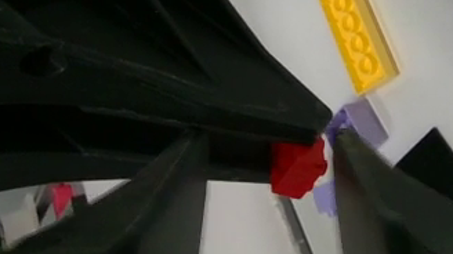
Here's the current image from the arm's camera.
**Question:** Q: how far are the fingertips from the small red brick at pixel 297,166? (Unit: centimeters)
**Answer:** 1.2 centimeters

